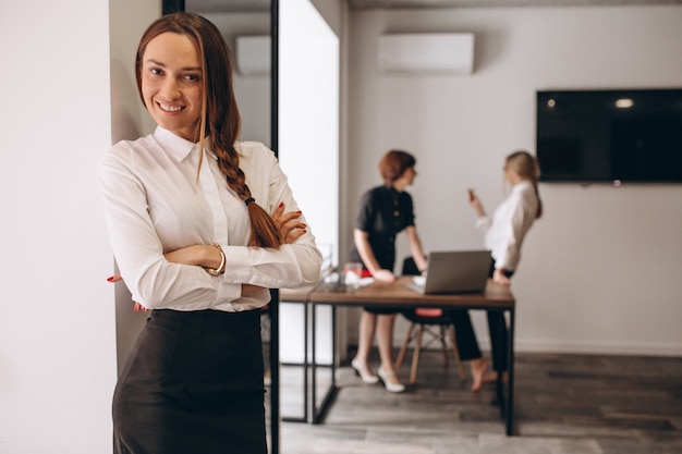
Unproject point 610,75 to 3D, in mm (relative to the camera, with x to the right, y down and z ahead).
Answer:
(2102, -1181, 5176)

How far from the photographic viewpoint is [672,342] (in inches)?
207

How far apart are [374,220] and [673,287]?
104 inches

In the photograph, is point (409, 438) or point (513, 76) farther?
point (513, 76)

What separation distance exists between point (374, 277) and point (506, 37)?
240cm

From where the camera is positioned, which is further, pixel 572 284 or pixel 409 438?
pixel 572 284

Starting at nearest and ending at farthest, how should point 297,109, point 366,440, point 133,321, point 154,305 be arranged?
point 154,305
point 133,321
point 366,440
point 297,109

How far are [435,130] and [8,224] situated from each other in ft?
13.7

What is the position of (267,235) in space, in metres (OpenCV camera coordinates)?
(-0.17, 0.02, 1.55)

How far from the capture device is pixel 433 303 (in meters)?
3.47

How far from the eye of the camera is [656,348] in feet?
17.2

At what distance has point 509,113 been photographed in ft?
17.3

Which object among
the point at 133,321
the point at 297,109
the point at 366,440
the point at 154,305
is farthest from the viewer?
the point at 297,109

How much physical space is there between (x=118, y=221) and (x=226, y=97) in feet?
1.24

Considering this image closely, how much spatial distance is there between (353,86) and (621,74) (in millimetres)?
2094

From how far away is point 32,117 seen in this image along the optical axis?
1.52m

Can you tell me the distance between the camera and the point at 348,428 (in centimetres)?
367

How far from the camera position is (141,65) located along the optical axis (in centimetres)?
148

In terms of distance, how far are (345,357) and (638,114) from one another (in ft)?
9.67

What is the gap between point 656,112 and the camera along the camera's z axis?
510cm

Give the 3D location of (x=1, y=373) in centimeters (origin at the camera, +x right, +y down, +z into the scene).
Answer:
(-80, 35, 156)

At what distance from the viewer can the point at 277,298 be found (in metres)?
2.64

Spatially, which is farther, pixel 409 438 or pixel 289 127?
pixel 289 127
